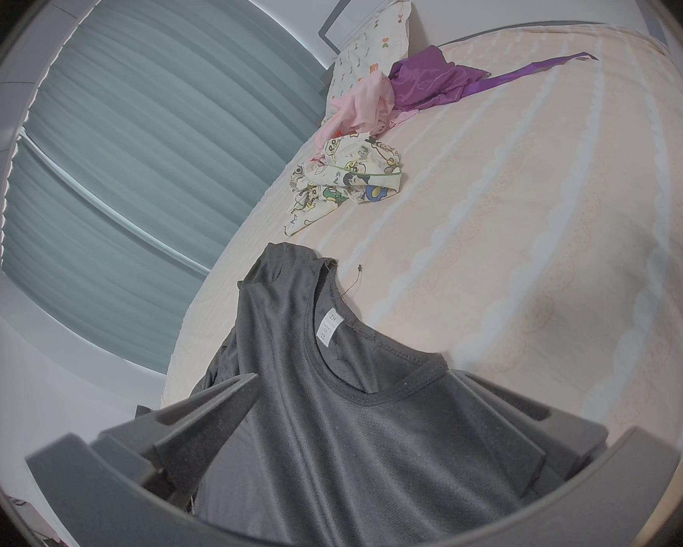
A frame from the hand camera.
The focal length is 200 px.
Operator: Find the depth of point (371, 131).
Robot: Roughly 34.9 centimeters from the viewpoint.
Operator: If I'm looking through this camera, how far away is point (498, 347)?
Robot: Somewhere near 9.4 centimeters.
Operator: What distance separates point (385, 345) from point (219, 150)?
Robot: My estimate is 161.0 centimeters.
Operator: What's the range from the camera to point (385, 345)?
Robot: Around 14.8 centimeters.
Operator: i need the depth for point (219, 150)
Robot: Close to 114.9 centimeters.
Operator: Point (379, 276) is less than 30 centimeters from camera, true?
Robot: Yes.
